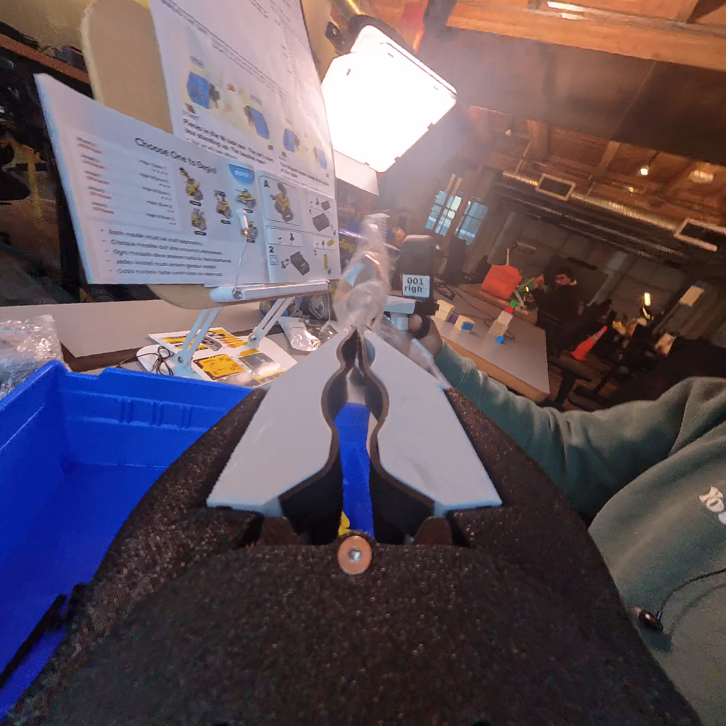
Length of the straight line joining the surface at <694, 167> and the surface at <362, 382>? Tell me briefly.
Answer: 657.4cm or so.
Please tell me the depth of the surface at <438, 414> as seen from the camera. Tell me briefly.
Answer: Close to 8.7cm.
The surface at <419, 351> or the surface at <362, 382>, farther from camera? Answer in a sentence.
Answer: My answer is the surface at <362, 382>.
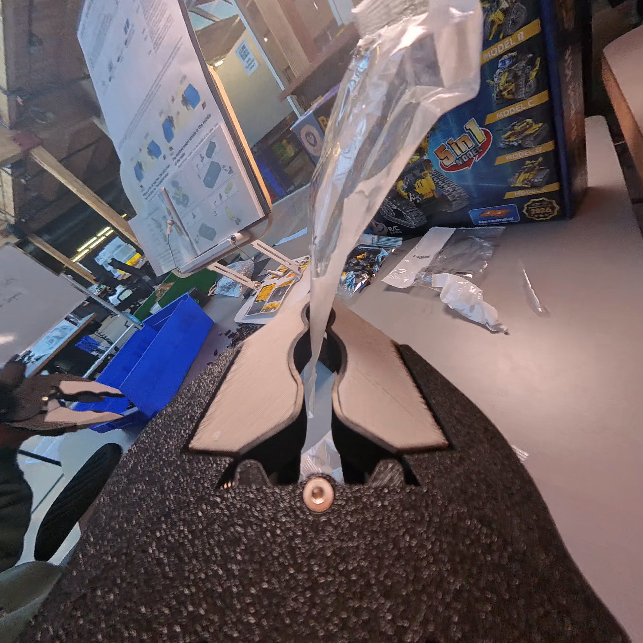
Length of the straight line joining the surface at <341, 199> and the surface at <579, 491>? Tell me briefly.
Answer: 21.4cm or so.
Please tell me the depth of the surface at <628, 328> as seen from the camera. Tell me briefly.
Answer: Close to 19.6cm.
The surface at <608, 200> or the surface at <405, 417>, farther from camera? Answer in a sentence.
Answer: My answer is the surface at <608, 200>.
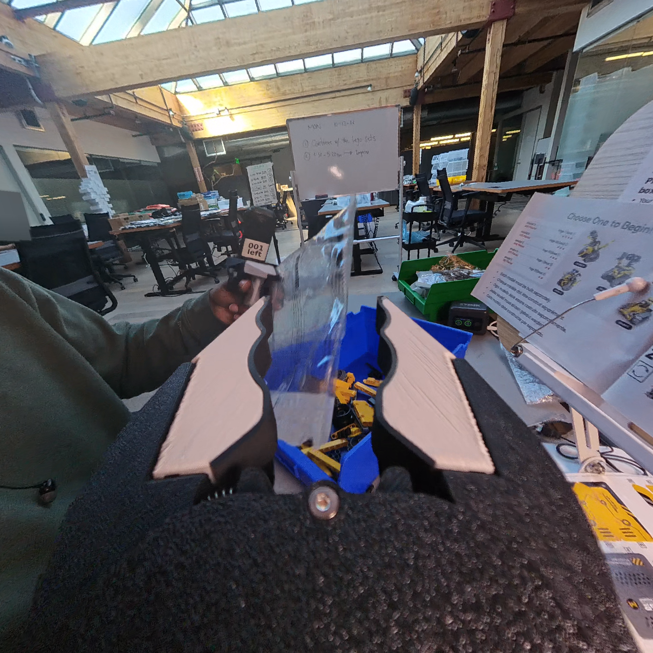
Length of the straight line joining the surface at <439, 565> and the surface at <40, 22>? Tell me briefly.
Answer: 802.8cm or so.
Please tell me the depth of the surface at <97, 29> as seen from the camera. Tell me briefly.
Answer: Close to 494.7cm.
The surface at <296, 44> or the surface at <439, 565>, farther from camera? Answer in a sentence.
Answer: My answer is the surface at <296, 44>.
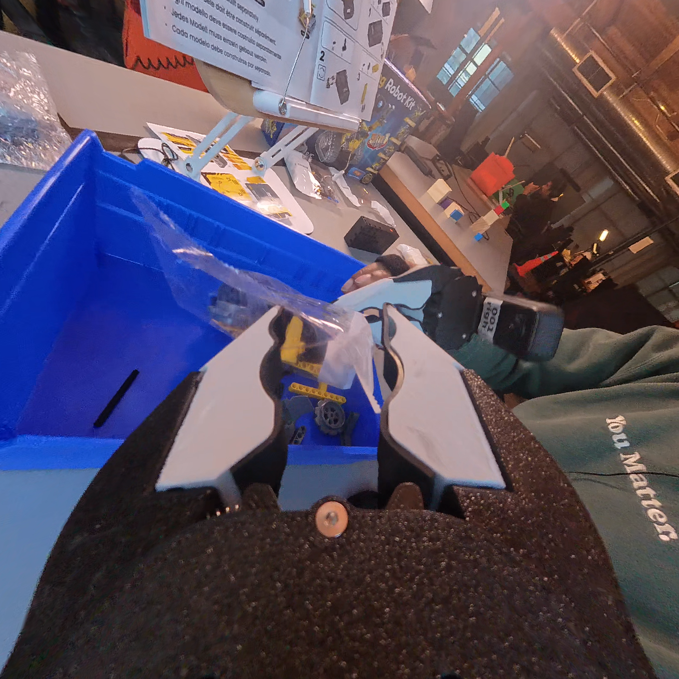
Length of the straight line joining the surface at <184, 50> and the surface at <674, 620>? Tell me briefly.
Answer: 53.6cm or so.
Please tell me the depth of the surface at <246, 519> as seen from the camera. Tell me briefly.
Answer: Close to 5.2cm.
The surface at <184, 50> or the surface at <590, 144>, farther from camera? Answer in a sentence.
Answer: My answer is the surface at <590, 144>.
